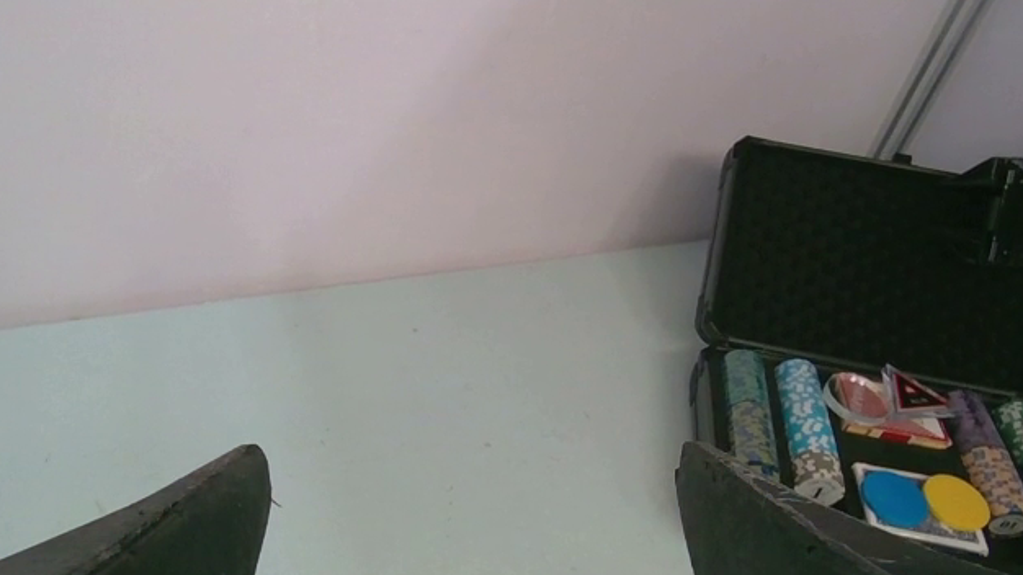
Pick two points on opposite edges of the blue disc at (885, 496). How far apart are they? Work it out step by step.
Real size: about 5.3 cm
Endpoints: (859, 489), (927, 509)
Size in pixels = sqrt((927 - 859)^2 + (509 - 489)^2) = 71 px
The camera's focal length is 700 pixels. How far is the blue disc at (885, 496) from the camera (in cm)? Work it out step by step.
Depth = focal length * real size / size in pixels = 700 * 5.3 / 71 = 52.3 cm
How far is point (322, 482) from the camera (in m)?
0.579
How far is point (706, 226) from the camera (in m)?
0.886
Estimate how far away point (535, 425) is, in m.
0.648
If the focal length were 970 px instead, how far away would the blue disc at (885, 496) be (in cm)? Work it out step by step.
Depth = focal length * real size / size in pixels = 970 * 5.3 / 71 = 72.4 cm
